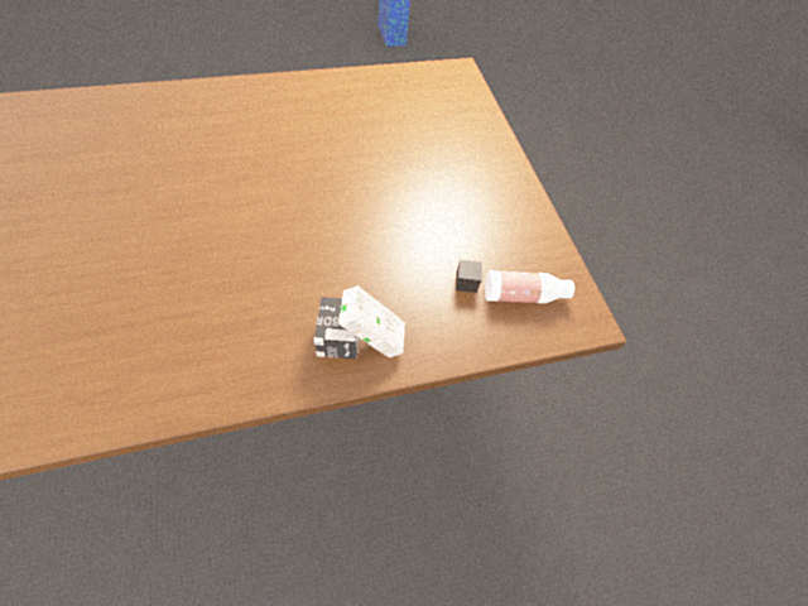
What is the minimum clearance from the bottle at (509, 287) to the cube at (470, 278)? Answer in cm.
1.2

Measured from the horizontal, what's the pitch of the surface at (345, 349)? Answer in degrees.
90

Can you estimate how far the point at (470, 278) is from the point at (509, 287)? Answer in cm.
6.7

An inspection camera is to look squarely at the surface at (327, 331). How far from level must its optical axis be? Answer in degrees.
89

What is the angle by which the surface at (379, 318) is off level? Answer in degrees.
50

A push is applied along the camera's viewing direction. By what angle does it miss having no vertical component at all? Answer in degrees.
57

